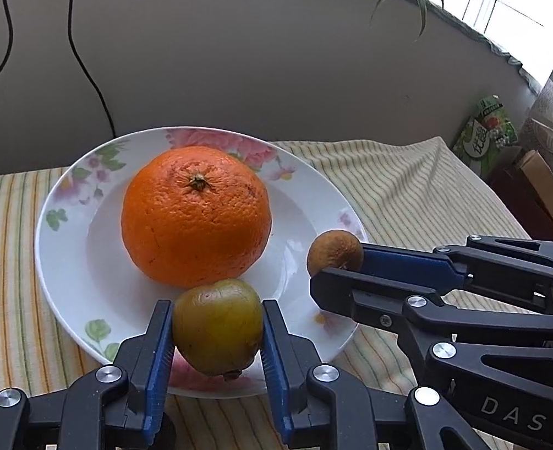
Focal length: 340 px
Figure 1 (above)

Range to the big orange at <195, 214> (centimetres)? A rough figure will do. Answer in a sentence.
The big orange at <195, 214> is at a depth of 14 centimetres.
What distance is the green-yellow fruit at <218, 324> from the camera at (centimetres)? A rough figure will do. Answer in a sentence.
The green-yellow fruit at <218, 324> sits 10 centimetres from the camera.
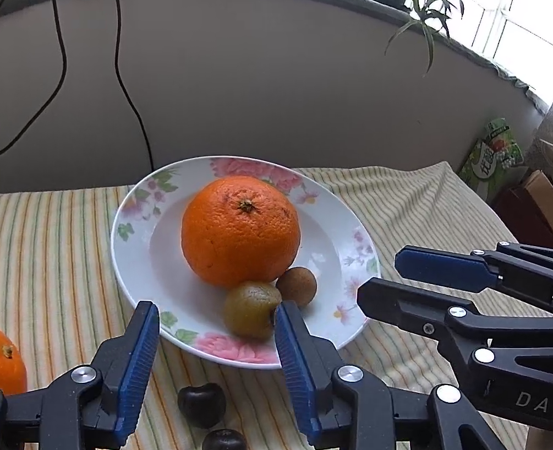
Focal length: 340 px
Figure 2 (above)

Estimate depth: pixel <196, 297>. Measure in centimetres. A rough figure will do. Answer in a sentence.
Relative to the camera, pixel <196, 297> sits at a depth of 20 centimetres.
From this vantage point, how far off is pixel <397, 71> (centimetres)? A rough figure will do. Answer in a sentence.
Pixel <397, 71> has a depth from the camera of 50 centimetres.
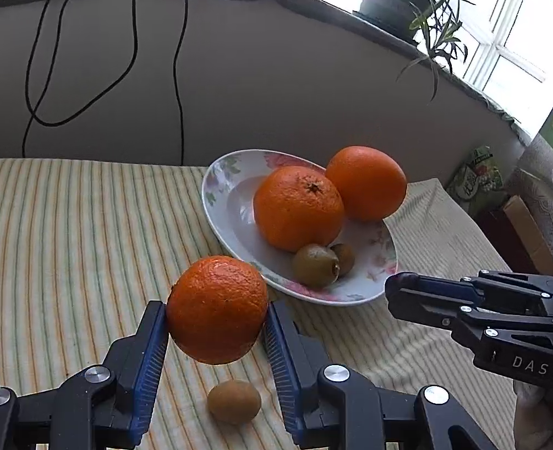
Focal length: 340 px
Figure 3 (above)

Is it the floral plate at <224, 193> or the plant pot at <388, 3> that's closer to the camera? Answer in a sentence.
Comparing the floral plate at <224, 193> and the plant pot at <388, 3>, the smaller distance from the camera belongs to the floral plate.
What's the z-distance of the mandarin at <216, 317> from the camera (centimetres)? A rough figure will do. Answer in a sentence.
From where the picture was taken, the mandarin at <216, 317> is about 10 centimetres away.
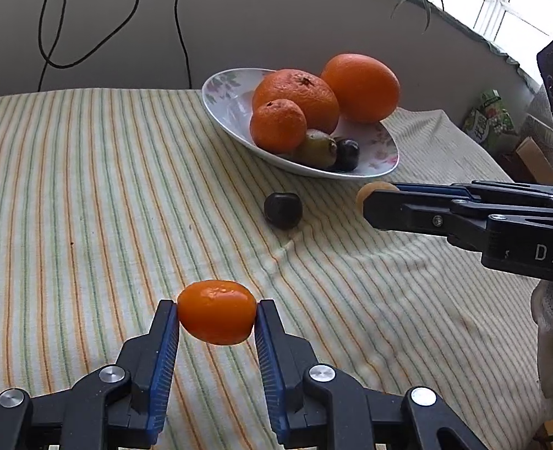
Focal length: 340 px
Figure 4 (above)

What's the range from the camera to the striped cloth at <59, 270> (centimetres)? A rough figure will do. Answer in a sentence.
The camera is separated from the striped cloth at <59, 270> by 15 centimetres.
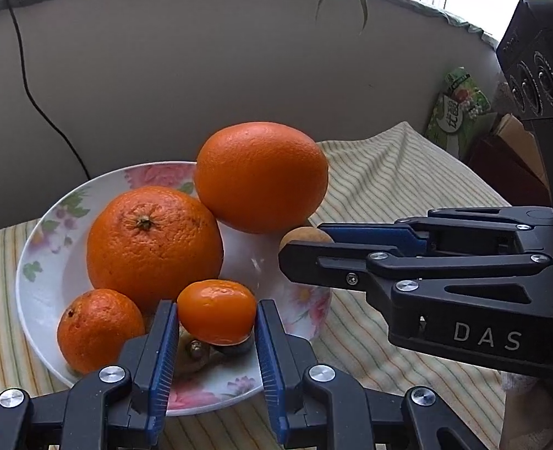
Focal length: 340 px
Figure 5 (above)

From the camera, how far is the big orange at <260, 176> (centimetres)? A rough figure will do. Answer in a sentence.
The range from the camera to the big orange at <260, 176> is 17 centimetres.
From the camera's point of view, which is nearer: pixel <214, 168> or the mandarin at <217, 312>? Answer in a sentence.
Depth-wise, of pixel <214, 168> and the mandarin at <217, 312>, the nearer is the mandarin at <217, 312>.
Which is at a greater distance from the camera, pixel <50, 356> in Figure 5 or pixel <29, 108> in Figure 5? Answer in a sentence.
Of pixel <50, 356> in Figure 5 and pixel <29, 108> in Figure 5, the one with the larger depth is pixel <29, 108> in Figure 5.
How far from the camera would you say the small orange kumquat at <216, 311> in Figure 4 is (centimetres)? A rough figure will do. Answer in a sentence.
Relative to the camera, the small orange kumquat at <216, 311> in Figure 4 sits at a depth of 11 centimetres.
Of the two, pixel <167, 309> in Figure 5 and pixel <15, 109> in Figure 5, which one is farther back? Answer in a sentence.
Of pixel <167, 309> in Figure 5 and pixel <15, 109> in Figure 5, the one with the larger depth is pixel <15, 109> in Figure 5.
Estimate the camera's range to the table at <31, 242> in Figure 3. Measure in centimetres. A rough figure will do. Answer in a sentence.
The table at <31, 242> in Figure 3 has a depth from the camera of 19 centimetres.
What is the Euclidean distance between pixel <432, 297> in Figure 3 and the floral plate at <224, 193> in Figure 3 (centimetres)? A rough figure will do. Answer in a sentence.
From pixel <432, 297> in Figure 3 to the floral plate at <224, 193> in Figure 3 it is 18 centimetres.
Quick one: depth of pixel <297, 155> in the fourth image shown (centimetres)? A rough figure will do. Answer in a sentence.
Seen from the camera, pixel <297, 155> in the fourth image shown lies at a depth of 24 centimetres.
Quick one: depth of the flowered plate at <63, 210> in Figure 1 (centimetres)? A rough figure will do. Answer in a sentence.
The flowered plate at <63, 210> in Figure 1 lies at roughly 15 centimetres from the camera.
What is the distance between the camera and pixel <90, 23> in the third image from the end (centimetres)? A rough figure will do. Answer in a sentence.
The camera's distance to pixel <90, 23> in the third image from the end comes out to 29 centimetres.
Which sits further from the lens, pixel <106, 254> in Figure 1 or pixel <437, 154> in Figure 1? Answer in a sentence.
Of pixel <437, 154> in Figure 1 and pixel <106, 254> in Figure 1, the one sitting further away is pixel <437, 154> in Figure 1.
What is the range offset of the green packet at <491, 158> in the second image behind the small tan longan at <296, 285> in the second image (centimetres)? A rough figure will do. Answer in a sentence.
From the camera, the green packet at <491, 158> in the second image is more distant than the small tan longan at <296, 285> in the second image by 51 centimetres.
